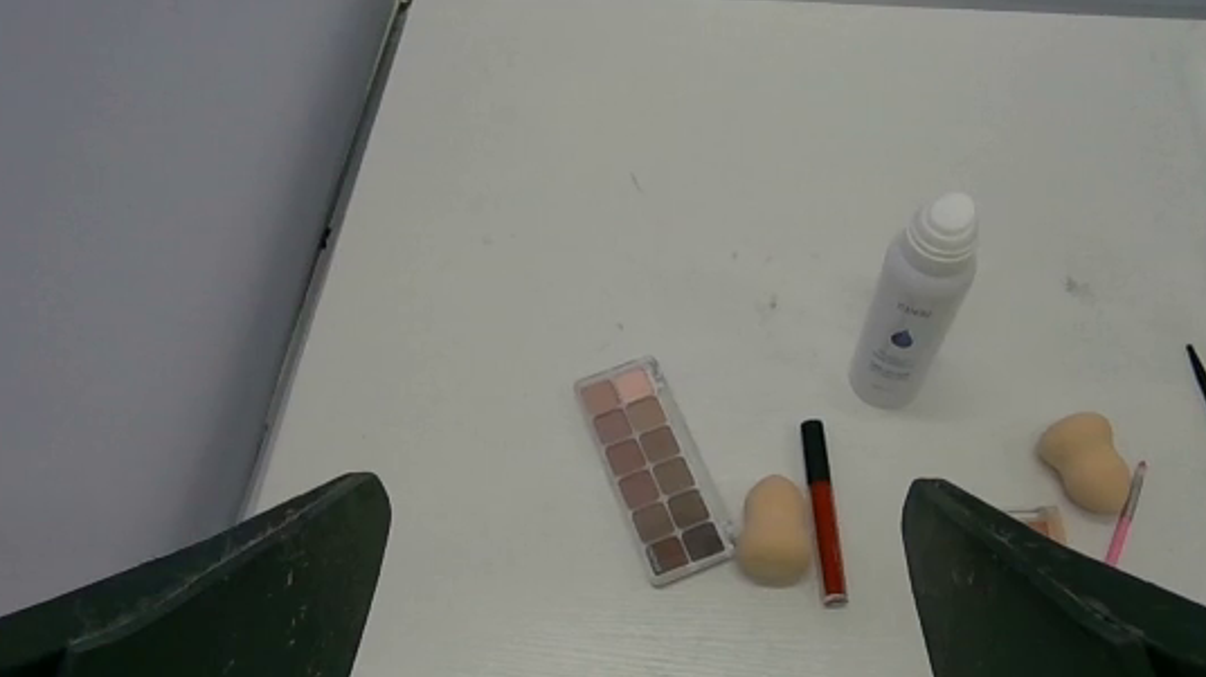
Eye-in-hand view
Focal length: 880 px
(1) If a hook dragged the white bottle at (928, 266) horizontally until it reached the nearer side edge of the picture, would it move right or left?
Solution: right
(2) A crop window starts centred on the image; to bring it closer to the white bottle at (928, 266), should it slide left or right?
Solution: right
